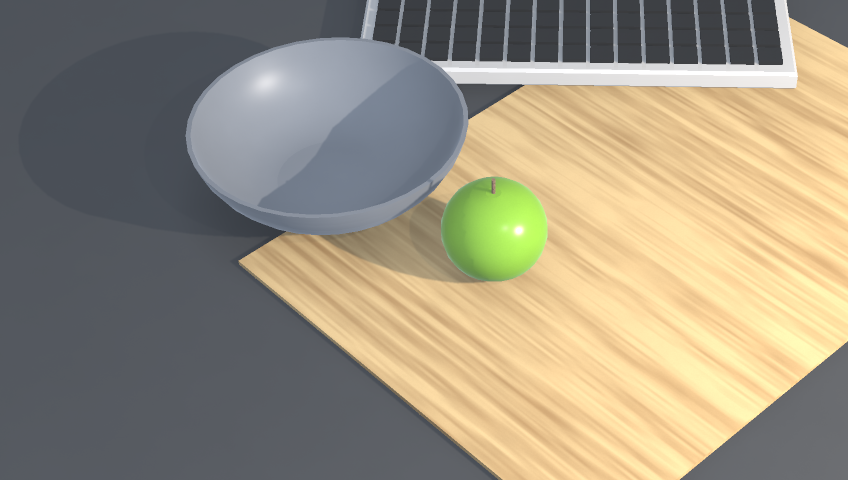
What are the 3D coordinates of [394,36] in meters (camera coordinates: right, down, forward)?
(-0.021, -0.143, 1.133)

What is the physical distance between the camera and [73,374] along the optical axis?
3.084 ft

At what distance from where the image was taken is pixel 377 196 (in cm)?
103.1

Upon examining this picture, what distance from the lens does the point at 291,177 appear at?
104.8cm

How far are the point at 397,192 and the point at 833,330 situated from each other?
11.17 inches

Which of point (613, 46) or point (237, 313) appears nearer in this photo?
point (237, 313)

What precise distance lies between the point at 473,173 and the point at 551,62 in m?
0.113

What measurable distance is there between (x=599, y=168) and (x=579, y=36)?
0.122 metres

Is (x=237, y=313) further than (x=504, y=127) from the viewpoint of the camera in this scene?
No

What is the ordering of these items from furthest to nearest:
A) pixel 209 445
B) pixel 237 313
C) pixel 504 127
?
1. pixel 504 127
2. pixel 237 313
3. pixel 209 445

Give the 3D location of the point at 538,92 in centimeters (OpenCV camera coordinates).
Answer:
(7.9, -10.1, 110.8)

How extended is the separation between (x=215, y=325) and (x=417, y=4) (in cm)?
31.8

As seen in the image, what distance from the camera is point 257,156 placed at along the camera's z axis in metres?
1.058

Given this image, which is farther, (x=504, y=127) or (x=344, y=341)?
(x=504, y=127)

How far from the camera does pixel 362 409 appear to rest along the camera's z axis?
2.991ft

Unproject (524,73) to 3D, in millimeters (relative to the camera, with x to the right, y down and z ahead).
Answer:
(69, -114, 1105)

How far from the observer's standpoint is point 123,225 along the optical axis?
103.1 cm

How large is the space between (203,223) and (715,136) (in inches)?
13.39

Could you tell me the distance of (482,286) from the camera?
974 mm

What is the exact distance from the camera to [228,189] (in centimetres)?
101.7

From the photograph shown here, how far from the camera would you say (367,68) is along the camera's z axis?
3.545 ft

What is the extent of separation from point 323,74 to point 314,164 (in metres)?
0.068

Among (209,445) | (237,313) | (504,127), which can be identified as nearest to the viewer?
(209,445)
